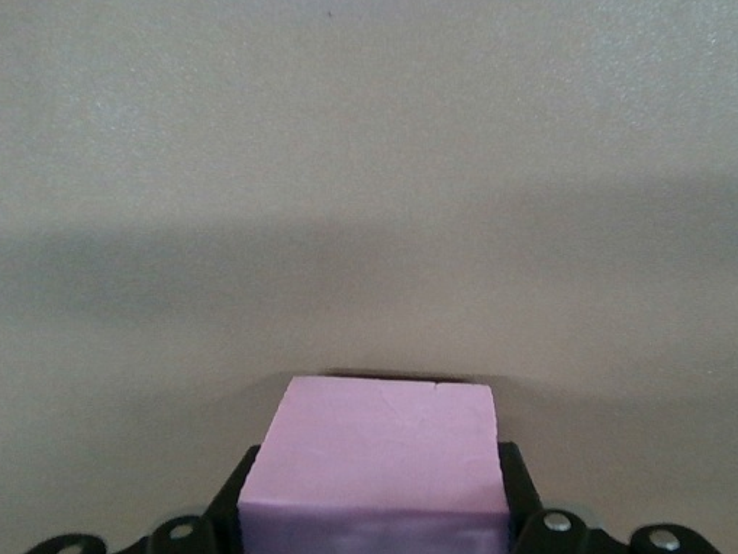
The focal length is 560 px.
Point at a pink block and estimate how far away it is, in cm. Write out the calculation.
Pixel: (374, 505)
Endpoints: (242, 491), (502, 491)
Size in pixels = 502 - 242 = 260 px
Actual size ≈ 5.9 cm
Depth = focal length × actual size / size in pixels = 560 × 5.9 / 260 = 12.7 cm
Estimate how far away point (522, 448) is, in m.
0.187
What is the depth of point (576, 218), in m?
0.173
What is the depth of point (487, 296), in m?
0.179
